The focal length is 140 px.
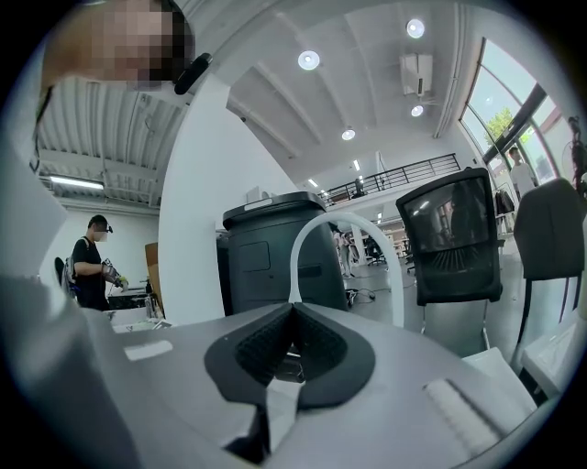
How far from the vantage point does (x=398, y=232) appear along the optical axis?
602.7 centimetres

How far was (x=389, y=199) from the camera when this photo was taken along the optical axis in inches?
191.62

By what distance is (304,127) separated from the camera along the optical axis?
200.28 inches

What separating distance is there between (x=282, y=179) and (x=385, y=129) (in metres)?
5.761

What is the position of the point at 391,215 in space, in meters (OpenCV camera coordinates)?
(5.325, -0.982, 6.629)

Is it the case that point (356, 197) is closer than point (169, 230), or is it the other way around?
point (169, 230)

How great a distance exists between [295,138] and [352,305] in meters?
6.613

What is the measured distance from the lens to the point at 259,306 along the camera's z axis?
0.554m

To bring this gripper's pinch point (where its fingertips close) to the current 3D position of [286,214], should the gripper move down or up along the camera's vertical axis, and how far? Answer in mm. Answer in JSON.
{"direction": "up", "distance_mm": 133}

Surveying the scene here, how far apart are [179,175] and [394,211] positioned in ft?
26.635

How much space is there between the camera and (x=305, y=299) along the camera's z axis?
51.2 cm

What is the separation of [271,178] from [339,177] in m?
5.586

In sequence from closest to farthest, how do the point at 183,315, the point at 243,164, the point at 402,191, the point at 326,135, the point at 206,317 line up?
the point at 183,315, the point at 206,317, the point at 243,164, the point at 402,191, the point at 326,135

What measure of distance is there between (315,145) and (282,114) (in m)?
2.147

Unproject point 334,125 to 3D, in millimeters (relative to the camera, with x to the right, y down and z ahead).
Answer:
(1749, -4684, 4937)

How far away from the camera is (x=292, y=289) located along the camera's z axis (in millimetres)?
282

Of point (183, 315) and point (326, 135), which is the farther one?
point (326, 135)

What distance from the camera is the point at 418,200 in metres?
0.514

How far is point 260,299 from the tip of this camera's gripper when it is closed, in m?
0.522

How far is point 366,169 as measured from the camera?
6401mm

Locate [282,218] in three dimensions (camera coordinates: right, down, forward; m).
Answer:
(-0.045, -0.065, 0.584)

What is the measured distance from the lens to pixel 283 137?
17.936 feet

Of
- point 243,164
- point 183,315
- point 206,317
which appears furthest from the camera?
point 243,164

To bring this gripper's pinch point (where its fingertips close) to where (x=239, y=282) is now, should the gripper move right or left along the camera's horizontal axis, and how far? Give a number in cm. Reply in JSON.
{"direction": "left", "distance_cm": 24.4}

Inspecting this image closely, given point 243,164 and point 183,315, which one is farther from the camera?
point 243,164

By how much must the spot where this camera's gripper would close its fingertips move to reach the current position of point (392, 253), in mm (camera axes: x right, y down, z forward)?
(128, -29, 42)

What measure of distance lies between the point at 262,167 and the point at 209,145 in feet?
6.873
